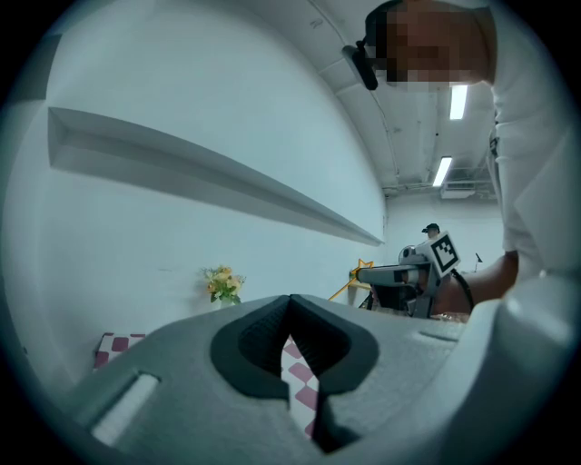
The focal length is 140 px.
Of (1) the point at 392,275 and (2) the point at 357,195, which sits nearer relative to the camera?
(1) the point at 392,275

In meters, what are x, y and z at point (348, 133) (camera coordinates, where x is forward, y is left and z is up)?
(1.453, -0.723, 1.253)

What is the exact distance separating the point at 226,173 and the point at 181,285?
1.723 ft

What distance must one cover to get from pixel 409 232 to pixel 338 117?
4078mm

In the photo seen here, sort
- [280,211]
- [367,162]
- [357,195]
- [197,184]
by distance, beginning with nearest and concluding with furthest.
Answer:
[197,184]
[280,211]
[357,195]
[367,162]

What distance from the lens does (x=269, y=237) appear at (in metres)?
0.782

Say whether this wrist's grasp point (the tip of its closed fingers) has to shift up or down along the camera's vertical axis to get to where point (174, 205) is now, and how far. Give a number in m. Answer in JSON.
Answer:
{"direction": "up", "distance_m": 0.153}

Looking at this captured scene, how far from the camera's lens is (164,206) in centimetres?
40.7

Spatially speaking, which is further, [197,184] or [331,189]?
[331,189]

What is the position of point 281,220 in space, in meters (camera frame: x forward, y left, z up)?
(0.854, 0.059, 0.070)

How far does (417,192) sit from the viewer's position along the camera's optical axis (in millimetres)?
3396

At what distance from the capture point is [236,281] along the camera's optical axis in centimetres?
51.6

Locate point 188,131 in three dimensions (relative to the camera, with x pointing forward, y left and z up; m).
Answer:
(0.323, 0.334, 0.326)

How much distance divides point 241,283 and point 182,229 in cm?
32.7

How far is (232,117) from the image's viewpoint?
43.2 centimetres

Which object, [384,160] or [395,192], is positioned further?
[395,192]

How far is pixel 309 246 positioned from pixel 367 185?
5.454ft

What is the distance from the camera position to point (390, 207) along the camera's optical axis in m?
3.987

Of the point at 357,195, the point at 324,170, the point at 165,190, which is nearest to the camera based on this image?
the point at 165,190

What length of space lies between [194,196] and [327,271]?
4.052ft

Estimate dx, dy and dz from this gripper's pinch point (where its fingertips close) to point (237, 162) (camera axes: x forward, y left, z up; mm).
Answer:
(360, 213, 317)

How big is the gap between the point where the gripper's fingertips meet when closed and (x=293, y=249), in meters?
0.832

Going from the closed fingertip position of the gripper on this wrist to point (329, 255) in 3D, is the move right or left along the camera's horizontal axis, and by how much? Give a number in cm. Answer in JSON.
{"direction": "right", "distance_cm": 38.0}

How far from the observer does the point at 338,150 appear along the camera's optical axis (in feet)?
3.813

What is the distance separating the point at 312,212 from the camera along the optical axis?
110.4cm

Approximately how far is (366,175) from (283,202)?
72.82 inches

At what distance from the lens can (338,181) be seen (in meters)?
1.118
